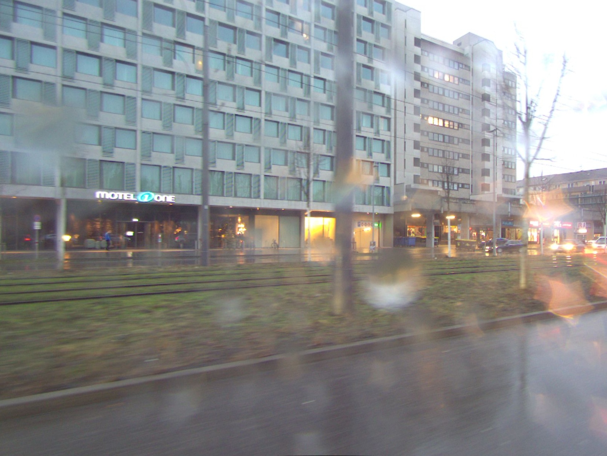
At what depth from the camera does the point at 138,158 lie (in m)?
34.2

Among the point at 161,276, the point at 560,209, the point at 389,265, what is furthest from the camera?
the point at 560,209

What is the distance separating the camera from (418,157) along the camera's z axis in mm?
64983

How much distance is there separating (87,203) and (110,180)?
2750 millimetres

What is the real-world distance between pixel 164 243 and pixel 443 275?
31.6 m

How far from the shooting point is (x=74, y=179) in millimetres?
32353

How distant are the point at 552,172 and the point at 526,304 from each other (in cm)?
2585

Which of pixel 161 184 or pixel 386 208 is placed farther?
pixel 386 208

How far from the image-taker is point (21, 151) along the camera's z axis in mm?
25116

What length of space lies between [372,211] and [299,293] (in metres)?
41.4

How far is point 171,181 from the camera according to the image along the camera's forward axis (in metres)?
35.6

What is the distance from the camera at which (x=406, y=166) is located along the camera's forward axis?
60408 millimetres

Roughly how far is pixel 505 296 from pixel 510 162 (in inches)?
129

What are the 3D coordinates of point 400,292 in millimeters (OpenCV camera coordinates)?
(2153, 1385, 8167)

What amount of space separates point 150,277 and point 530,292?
9365 millimetres

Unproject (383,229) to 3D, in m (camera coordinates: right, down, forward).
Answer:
(10.56, 0.22, 48.25)

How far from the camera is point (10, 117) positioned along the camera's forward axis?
1198 inches

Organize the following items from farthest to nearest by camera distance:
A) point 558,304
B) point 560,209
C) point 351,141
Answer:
point 560,209 → point 558,304 → point 351,141

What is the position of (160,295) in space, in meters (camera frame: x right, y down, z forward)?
(-2.84, 1.28, 7.68)

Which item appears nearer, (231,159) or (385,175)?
(231,159)

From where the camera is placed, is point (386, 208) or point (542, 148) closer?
point (542, 148)

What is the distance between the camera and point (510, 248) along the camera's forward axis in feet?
28.1

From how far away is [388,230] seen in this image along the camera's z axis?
156 ft
